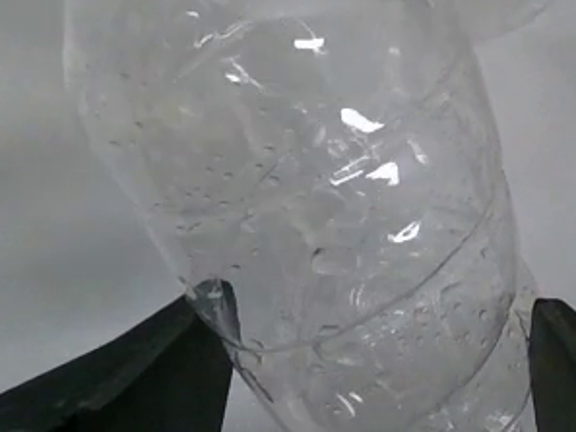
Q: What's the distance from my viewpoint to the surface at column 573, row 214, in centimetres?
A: 40.9 centimetres.
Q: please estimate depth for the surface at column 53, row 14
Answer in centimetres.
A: 26.3 centimetres.
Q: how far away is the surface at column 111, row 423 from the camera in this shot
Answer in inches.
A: 3.7 inches.
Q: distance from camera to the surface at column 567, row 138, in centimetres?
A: 40.0 centimetres.
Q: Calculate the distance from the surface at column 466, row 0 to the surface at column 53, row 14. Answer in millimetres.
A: 186 millimetres.
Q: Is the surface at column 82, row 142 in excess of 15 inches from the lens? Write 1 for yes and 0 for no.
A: 0
